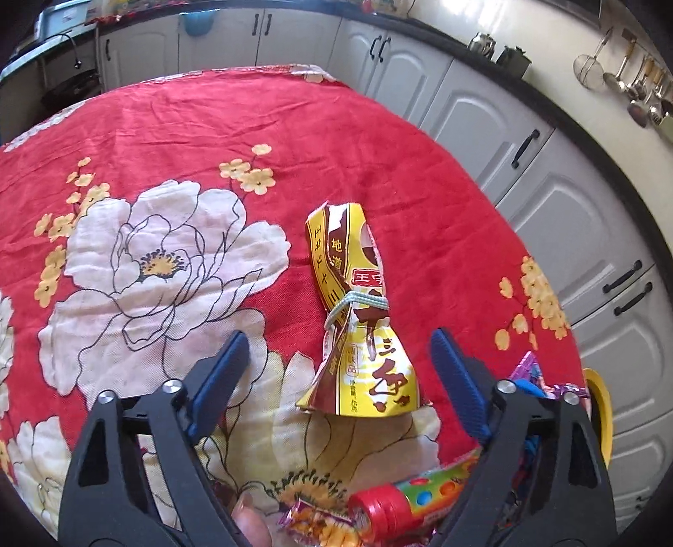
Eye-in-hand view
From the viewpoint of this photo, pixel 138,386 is 8.7 centimeters away.
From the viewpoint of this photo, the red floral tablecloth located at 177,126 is 19.5 centimeters away.
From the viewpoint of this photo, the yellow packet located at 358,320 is 11.6 centimeters away.
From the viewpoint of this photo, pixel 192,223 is 14.3 centimeters away.
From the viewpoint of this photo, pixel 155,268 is 12.0 centimeters away.
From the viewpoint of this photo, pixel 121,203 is 13.2 centimeters away.
